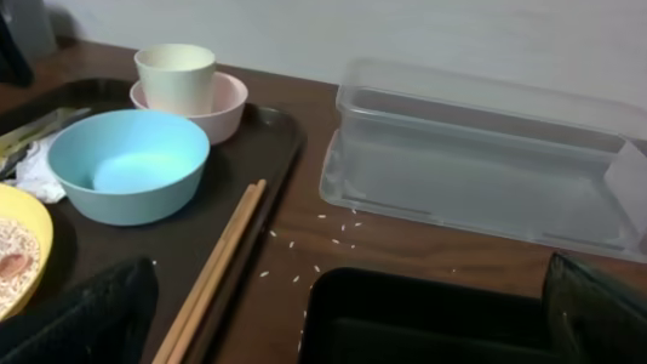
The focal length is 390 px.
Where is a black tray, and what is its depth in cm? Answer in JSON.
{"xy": [256, 157], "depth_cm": 41.6}
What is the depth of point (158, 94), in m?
0.38
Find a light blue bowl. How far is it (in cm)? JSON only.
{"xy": [126, 157], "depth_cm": 35.9}
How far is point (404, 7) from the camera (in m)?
0.55
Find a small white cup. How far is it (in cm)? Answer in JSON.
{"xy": [170, 92], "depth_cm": 37.4}
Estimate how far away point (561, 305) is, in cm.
8.8
